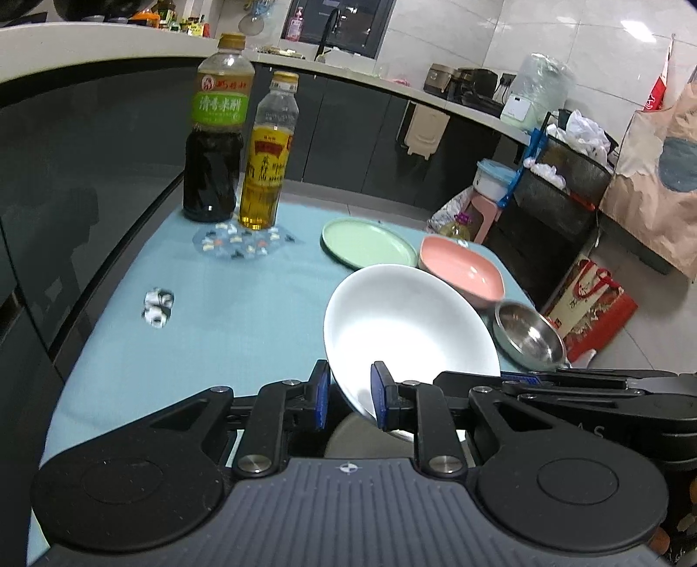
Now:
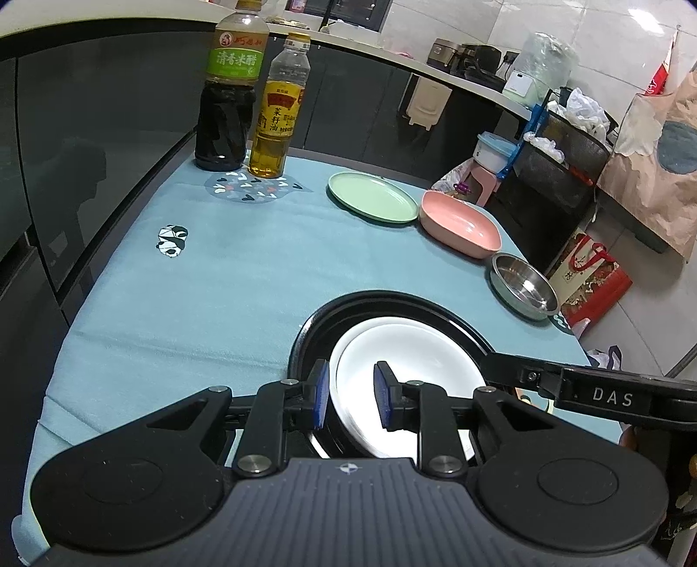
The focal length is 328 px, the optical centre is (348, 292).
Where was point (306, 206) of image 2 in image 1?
[298, 262]
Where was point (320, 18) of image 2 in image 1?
[316, 47]
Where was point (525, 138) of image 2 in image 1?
[525, 164]
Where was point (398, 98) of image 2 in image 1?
[396, 127]
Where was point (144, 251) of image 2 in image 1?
[129, 320]
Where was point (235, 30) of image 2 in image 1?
[217, 73]
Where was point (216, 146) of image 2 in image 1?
[204, 198]
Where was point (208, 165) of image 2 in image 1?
[197, 217]
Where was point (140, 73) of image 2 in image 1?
[126, 116]
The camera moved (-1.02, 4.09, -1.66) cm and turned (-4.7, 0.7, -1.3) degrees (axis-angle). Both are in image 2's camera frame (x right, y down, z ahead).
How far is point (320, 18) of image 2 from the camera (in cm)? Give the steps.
Same point in image 1: (316, 47)
Lens distortion: too large to triangulate
Depth by eye ~ 153.8 cm
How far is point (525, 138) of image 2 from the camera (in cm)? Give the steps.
Same point in image 1: (525, 164)
Lens distortion: too large to triangulate
Depth by eye ~ 104.4 cm
